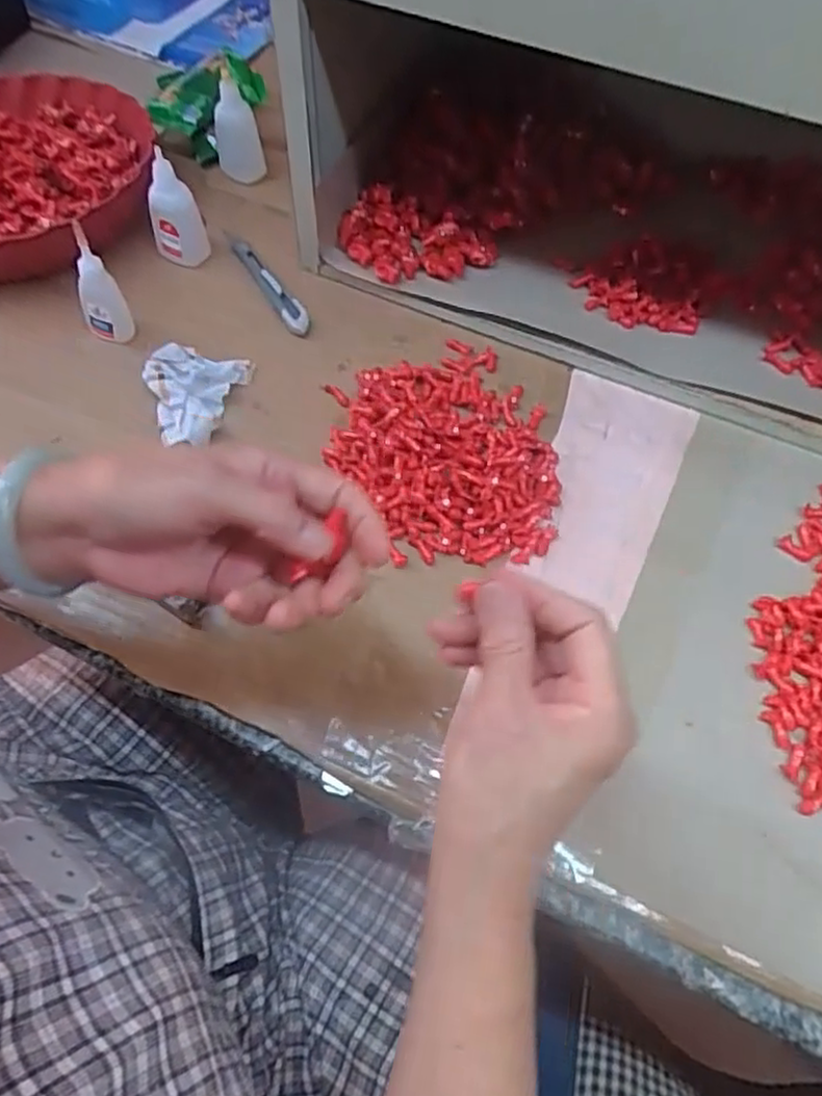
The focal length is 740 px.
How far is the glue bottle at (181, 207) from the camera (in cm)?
58.7
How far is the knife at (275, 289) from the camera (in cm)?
59.2
